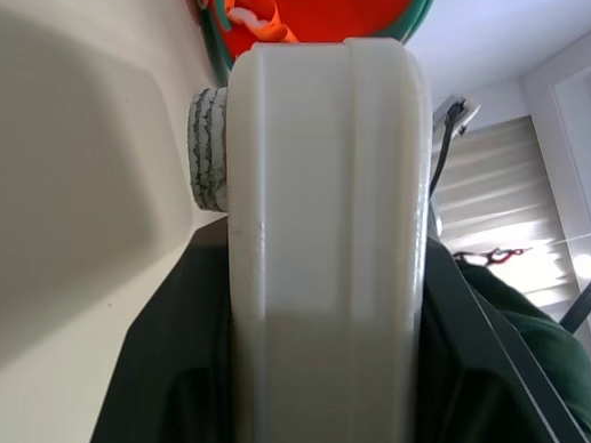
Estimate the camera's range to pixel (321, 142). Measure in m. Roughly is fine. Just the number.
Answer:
0.06
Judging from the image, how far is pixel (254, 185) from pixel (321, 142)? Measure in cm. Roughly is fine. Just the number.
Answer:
1
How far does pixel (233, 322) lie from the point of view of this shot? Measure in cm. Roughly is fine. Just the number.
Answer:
6
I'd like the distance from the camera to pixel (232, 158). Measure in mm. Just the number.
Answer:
64
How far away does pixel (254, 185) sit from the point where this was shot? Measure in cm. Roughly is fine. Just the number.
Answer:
6
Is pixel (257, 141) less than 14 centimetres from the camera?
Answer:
Yes
